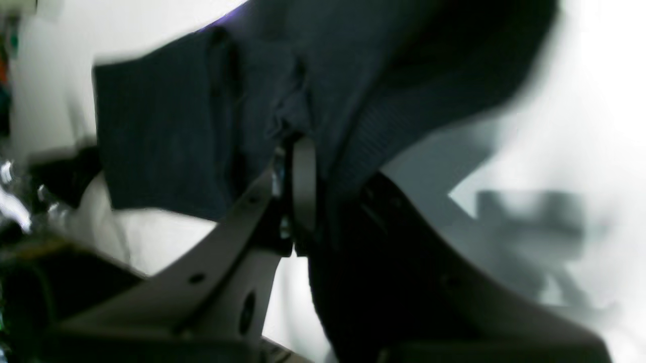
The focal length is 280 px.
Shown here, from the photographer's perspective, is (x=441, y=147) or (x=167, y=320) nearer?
(x=167, y=320)

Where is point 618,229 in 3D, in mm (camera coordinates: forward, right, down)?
(137, 149, 24)

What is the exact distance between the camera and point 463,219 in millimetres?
166

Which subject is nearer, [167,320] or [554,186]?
[167,320]

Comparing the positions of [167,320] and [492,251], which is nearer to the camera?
[167,320]

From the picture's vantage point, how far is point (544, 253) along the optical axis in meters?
0.155

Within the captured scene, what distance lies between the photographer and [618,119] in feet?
0.432

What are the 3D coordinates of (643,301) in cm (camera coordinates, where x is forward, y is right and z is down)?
(13.6, 16.1, 6.0)

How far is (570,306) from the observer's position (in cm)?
15.2

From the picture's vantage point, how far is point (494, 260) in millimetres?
167

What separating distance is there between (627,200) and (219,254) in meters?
0.188

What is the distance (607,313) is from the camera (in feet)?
0.475

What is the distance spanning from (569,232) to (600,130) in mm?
55

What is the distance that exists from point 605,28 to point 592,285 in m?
0.131

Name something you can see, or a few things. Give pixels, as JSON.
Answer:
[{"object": "shirt", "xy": [166, 126]}]

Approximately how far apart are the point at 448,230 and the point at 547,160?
0.209 ft

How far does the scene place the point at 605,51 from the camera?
0.131 meters

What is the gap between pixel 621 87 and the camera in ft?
0.426
